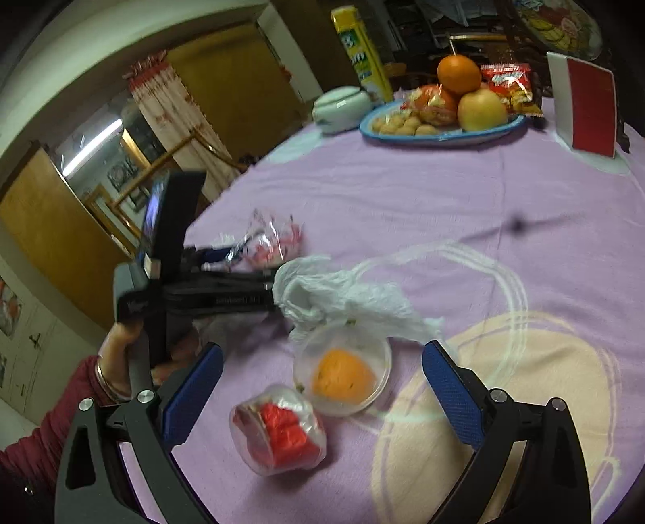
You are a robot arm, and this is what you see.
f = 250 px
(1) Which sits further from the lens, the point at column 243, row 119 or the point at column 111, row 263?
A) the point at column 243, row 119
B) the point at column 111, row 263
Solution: A) the point at column 243, row 119
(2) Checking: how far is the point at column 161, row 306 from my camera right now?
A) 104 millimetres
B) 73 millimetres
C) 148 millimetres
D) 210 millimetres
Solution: C) 148 millimetres
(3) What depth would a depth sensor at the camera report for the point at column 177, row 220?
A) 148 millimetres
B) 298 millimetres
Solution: A) 148 millimetres
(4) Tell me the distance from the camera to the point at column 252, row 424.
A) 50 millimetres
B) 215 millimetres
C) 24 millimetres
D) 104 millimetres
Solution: D) 104 millimetres
